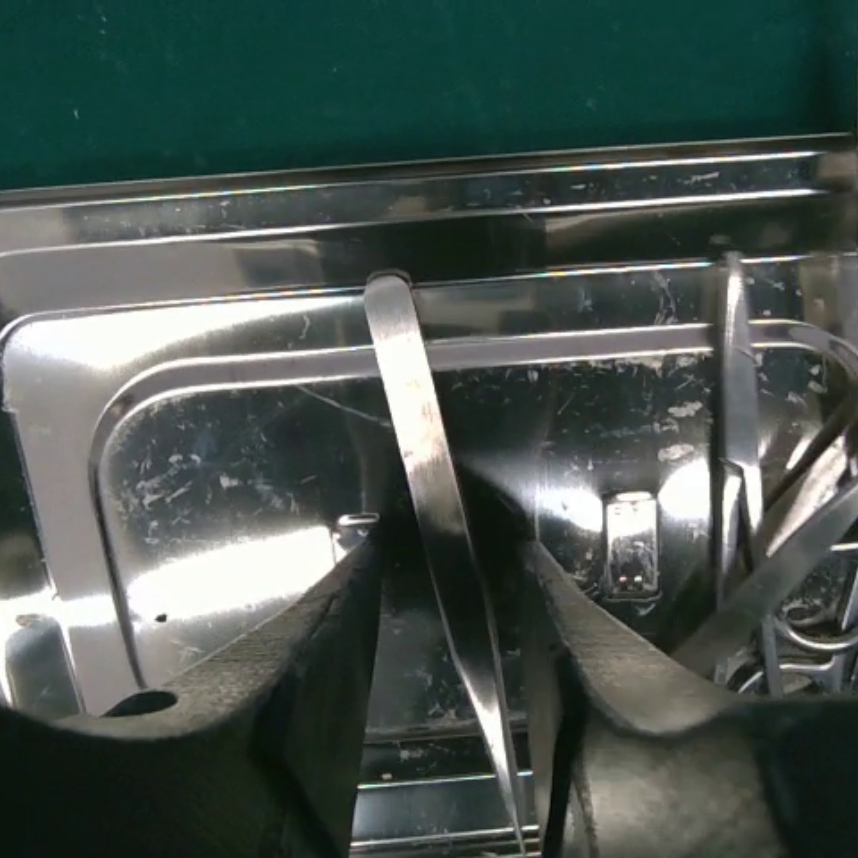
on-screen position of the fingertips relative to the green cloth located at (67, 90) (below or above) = below
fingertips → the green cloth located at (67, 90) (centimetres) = 11.5
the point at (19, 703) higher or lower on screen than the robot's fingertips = lower
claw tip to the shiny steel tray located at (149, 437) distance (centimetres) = 6.8
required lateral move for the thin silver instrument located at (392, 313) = left
